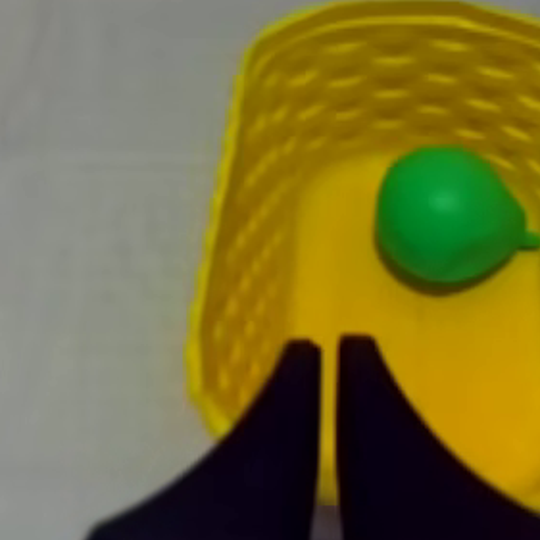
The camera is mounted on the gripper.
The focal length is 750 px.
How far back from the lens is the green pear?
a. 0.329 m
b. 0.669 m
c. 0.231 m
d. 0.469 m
a
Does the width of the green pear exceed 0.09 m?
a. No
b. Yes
a
